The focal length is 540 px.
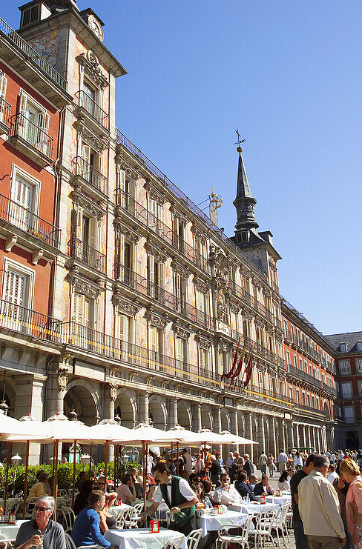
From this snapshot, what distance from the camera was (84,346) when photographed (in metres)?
20.6

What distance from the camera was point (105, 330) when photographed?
22.5m

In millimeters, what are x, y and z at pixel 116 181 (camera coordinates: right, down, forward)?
(-3097, -4473, 25780)

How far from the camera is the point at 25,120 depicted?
1956 centimetres

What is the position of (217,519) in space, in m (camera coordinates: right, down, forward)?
(0.60, 4.03, 9.05)

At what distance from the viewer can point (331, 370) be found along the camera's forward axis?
71803 mm

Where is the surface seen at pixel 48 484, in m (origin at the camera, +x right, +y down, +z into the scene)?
(-3.60, 5.70, 14.79)

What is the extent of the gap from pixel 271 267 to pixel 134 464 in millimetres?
36511

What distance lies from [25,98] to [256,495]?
51.2ft

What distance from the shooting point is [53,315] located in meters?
19.2

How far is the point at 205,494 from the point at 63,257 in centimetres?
1158

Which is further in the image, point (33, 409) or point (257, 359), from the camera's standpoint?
point (257, 359)

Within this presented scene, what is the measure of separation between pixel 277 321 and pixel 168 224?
2352 cm

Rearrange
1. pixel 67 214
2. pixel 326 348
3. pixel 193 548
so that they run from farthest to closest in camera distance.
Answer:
pixel 326 348, pixel 67 214, pixel 193 548

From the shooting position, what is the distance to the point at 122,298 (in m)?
24.4

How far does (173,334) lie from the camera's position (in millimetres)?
29725

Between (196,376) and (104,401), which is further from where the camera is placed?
(196,376)

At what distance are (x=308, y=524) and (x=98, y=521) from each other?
283 cm

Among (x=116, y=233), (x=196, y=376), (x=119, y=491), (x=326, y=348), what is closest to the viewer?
(x=119, y=491)

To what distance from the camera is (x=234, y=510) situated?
11166 mm

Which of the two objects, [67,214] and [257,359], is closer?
[67,214]

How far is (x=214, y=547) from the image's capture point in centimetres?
1050

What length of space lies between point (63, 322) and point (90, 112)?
33.8 feet
